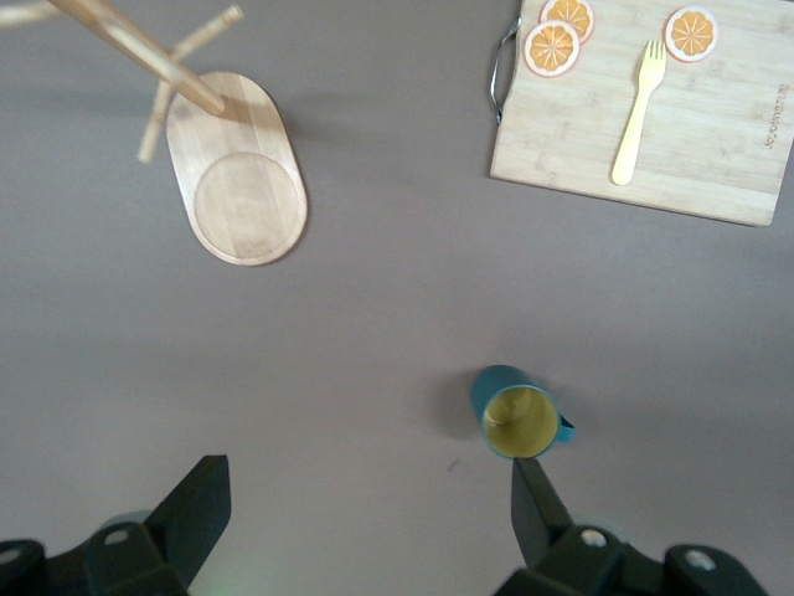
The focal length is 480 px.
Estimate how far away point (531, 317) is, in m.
0.578
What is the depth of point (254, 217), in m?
0.553
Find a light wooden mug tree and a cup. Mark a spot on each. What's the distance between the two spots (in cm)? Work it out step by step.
Light wooden mug tree: pixel (236, 167), depth ≈ 54.6 cm
Cup: pixel (519, 419), depth ≈ 56.5 cm
Difference in the image plane ≈ 43.8 cm
Depth difference = 56.5 - 54.6 = 1.9 cm
Straight-line distance = √(difference in the image plane² + depth difference²) = √(43.8² + 1.9²) = 43.8 cm
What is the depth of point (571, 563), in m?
0.096
